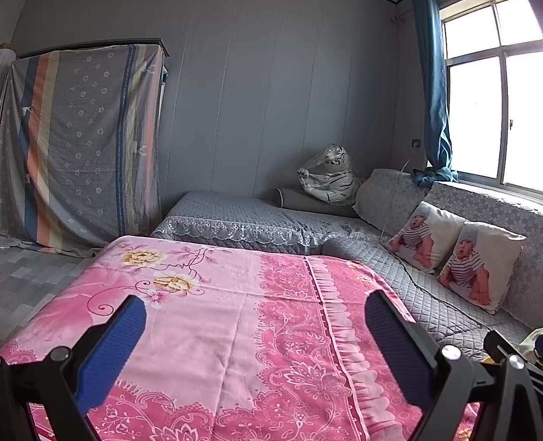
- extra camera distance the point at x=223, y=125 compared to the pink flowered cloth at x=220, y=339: 1.89 meters.
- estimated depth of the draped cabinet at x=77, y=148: 1.60 meters.
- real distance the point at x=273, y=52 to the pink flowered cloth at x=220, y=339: 2.51 meters.
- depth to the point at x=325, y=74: 2.33 meters.
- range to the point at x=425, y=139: 1.83 meters.
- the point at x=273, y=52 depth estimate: 2.19 meters.
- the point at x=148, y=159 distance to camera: 1.79 meters.
